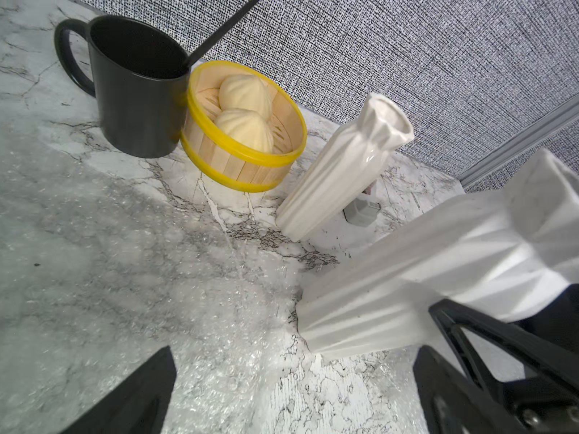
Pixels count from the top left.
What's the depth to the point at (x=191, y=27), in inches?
15.8 inches
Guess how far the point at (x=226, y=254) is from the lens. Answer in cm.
26.7 centimeters
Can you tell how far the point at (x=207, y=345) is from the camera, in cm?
21.7 centimeters
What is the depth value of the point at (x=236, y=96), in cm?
31.7 centimeters
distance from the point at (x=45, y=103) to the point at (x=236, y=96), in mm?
197 millimeters
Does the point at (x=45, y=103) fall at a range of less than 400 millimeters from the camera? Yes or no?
Yes
